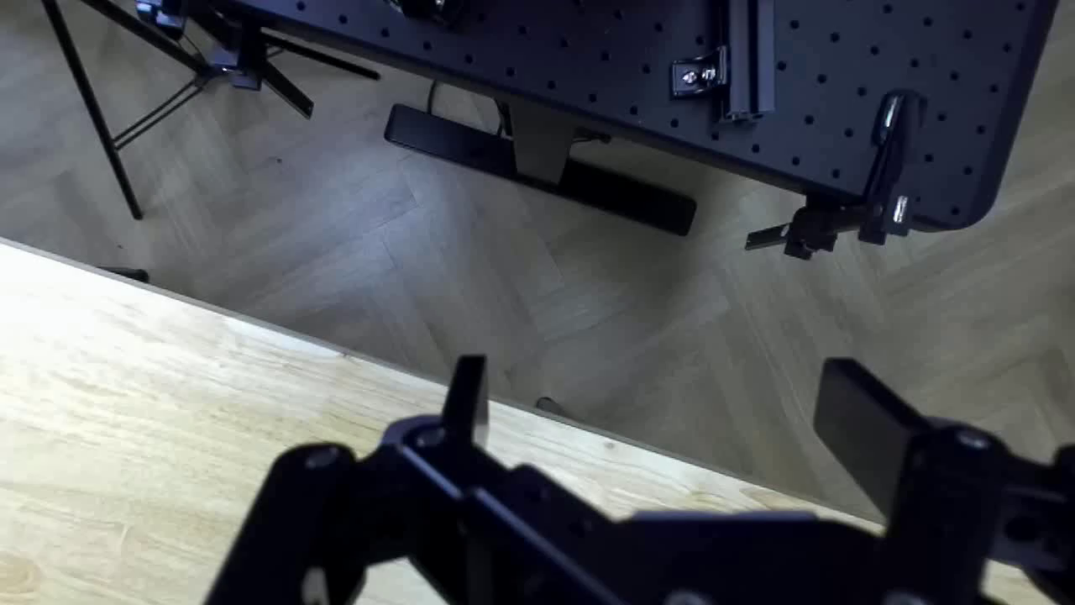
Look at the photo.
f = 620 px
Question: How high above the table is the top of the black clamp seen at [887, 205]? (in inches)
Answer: 3.9

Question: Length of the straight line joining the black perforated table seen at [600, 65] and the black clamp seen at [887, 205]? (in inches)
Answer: 8.8

